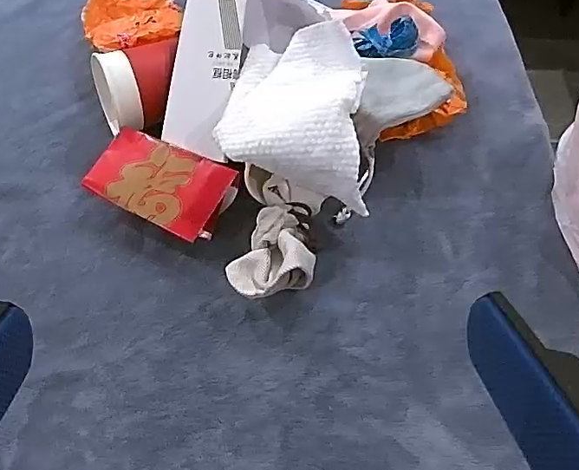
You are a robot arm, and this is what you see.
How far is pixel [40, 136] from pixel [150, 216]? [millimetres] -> approx. 150 mm
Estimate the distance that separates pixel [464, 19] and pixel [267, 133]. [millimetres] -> approx. 270 mm
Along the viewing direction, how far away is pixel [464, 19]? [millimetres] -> approx. 439 mm
